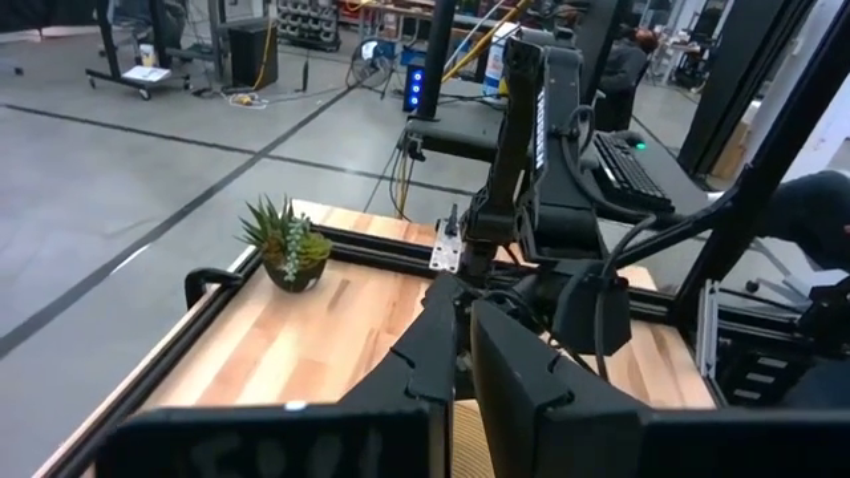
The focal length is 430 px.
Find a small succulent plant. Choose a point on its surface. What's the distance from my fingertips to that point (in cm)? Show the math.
Where the fingertips would meet: pixel (468, 318), depth ≈ 11.0 cm
Small succulent plant: pixel (294, 246), depth ≈ 64.3 cm
Ahead = object depth - fingertip depth = 64.3 - 11.0 = 53.3 cm
Right of the fingertips ≈ -21.1 cm
Down from the fingertips ≈ -1.4 cm
Distance = √(ahead² + right² + down²) = √(53.3² + (-21.1)² + (-1.4)²) = 57.3 cm
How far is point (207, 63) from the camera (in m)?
4.088
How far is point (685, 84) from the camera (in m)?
5.133
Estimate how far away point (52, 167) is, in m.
2.562
